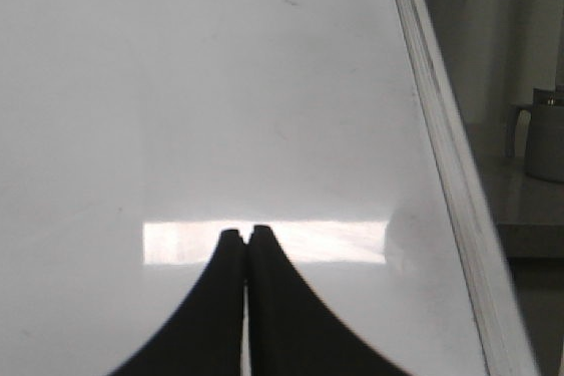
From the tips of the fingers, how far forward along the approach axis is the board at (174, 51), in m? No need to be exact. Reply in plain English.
Along the tool axis, the board at (174, 51) sits beyond the tool tip by 0.21 metres.
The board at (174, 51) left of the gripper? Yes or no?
Yes.
